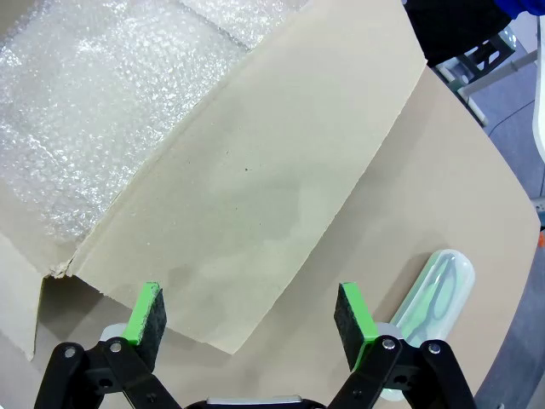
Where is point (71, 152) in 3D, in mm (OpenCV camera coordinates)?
(-159, -45, 203)

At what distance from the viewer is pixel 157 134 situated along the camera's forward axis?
0.729 feet

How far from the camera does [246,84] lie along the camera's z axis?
0.161 meters

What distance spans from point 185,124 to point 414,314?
10.26 inches

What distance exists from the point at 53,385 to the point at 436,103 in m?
0.408

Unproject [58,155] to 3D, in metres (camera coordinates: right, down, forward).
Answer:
(-0.170, -0.044, 0.199)

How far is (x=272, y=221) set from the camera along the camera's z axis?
0.194m

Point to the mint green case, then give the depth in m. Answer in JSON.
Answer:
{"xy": [438, 293], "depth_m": 0.272}

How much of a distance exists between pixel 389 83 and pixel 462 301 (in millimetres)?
240

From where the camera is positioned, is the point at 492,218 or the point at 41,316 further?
the point at 492,218

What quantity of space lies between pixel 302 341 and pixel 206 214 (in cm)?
15.3

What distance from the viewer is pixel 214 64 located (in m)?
0.242

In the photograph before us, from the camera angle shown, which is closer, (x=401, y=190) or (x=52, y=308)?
(x=52, y=308)

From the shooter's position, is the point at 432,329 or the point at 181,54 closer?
the point at 181,54

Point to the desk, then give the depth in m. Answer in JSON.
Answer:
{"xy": [447, 170], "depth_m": 0.311}

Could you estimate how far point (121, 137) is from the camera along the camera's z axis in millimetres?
216

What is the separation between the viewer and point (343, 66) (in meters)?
0.201

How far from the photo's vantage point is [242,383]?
0.765 feet

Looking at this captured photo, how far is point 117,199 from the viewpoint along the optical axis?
0.134 metres
